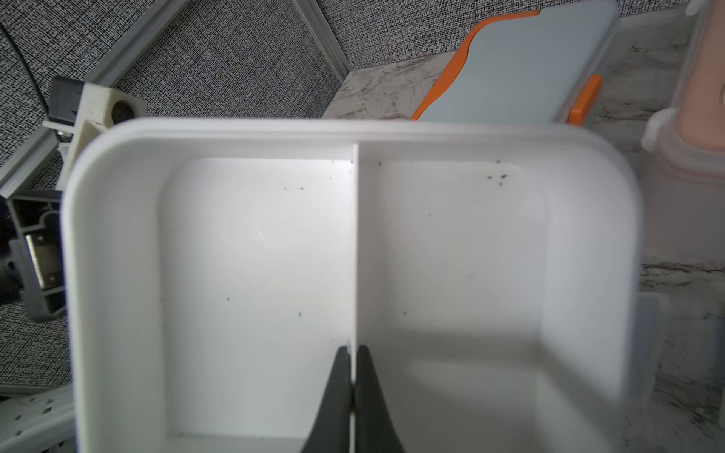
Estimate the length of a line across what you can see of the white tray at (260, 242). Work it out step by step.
Physical span: about 16.5 cm
Opposite edges: (67, 285), (634, 286)
Span in pixels = sqrt((634 - 67)^2 + (286 - 285)^2) = 567 px
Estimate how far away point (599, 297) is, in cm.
8.1
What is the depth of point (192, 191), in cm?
9.4
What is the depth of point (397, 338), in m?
0.099
